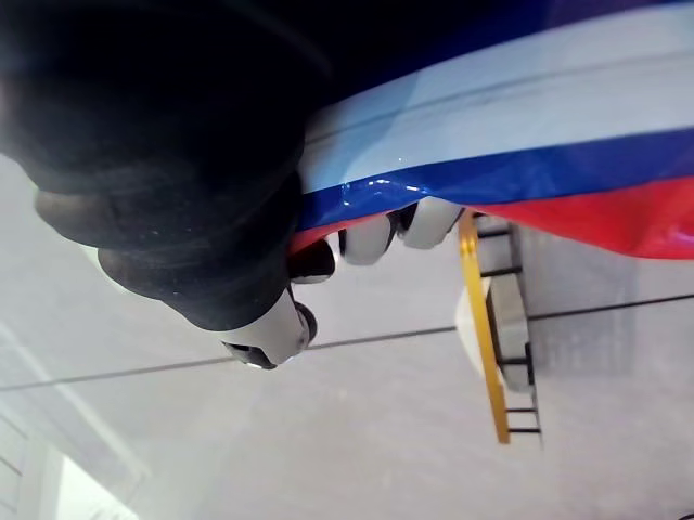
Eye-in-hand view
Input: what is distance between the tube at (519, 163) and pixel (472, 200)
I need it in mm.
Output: 10 millimetres.
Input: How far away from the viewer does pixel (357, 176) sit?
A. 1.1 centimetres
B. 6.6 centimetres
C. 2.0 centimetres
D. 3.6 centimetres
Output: B.
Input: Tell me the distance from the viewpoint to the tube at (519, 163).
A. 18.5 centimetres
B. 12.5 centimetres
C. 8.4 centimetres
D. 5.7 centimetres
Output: D.
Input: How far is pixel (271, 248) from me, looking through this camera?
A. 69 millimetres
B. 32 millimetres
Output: A.
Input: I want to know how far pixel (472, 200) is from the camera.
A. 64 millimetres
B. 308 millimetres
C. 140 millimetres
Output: A.
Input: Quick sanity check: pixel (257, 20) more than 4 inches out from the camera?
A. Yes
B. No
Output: B.
